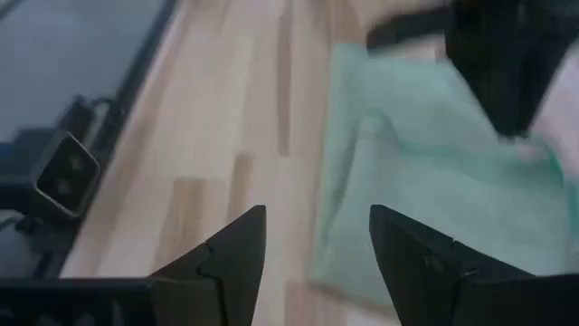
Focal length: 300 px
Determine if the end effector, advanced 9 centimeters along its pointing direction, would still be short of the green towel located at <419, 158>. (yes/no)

Yes

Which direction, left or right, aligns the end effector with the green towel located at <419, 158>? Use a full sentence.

To reach the green towel located at <419, 158>, the hand has to go right.

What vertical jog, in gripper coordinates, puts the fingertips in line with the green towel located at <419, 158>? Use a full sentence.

The TCP, moving up or down in the end effector's frame to center on the green towel located at <419, 158>, needs to go 3.1 centimeters down.

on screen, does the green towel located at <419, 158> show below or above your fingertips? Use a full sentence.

In the image, the green towel located at <419, 158> is above the fingertips.

